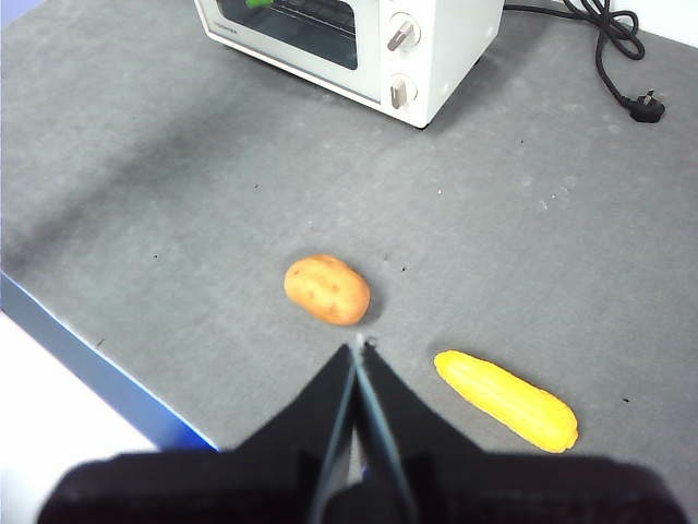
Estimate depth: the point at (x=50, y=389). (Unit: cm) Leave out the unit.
49.5
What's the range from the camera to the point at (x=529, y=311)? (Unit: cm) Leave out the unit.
51.2
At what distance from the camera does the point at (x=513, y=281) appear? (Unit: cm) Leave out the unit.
53.0
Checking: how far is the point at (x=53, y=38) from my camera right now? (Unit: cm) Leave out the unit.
76.5
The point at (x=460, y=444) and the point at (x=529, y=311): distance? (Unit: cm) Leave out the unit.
45.9
